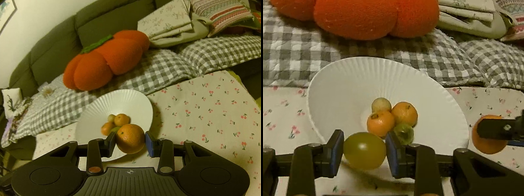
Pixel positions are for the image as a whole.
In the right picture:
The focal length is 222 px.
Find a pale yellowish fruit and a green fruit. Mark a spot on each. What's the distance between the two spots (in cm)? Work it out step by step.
Pale yellowish fruit: at (381, 105), depth ≈ 28.3 cm
Green fruit: at (364, 151), depth ≈ 14.6 cm
Difference in the image plane ≈ 2.8 cm
Depth difference = 28.3 - 14.6 = 13.7 cm
Total distance = √(difference in the image plane² + depth difference²) = √(2.8² + 13.7²) = 14.0 cm
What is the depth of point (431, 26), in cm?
37.2
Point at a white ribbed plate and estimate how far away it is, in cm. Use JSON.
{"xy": [338, 91], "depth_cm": 28.4}
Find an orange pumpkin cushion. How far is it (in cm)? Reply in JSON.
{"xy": [349, 0], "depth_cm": 29.5}
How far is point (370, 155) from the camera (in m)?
0.146
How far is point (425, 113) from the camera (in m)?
0.302
